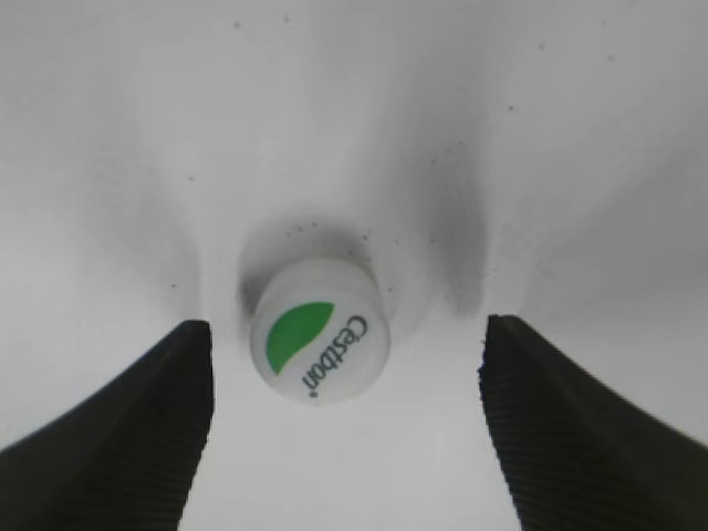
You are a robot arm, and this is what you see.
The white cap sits 0.5 inches from the gripper's fingertips.
